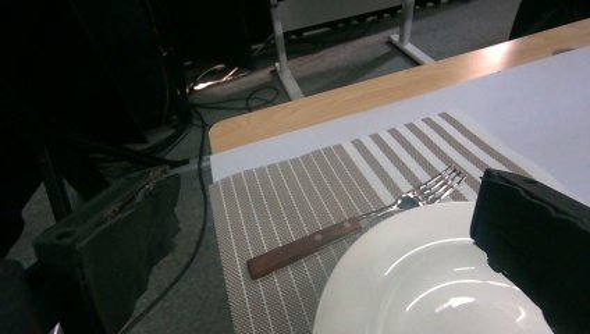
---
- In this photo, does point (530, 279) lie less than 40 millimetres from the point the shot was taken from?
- No
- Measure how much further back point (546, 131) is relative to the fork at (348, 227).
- About 62 millimetres
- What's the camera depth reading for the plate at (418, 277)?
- About 203 millimetres
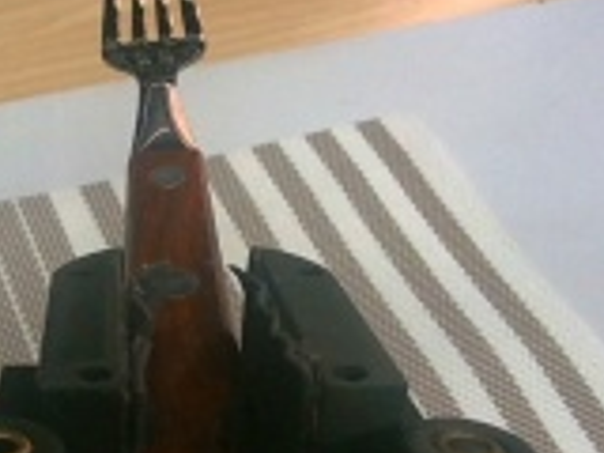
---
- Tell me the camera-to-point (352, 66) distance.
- About 350 millimetres
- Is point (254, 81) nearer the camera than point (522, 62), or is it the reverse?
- Point (254, 81)
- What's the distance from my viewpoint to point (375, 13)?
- About 409 millimetres
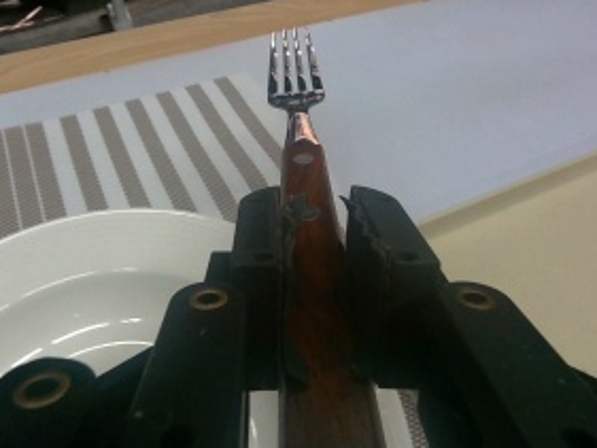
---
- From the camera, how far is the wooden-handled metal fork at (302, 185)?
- About 136 millimetres
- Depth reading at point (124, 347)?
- About 195 millimetres
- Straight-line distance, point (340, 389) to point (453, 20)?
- About 422 millimetres
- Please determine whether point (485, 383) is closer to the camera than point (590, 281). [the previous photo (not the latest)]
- Yes
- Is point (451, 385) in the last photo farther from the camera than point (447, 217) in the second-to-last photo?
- No
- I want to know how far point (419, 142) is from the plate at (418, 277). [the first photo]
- About 164 millimetres
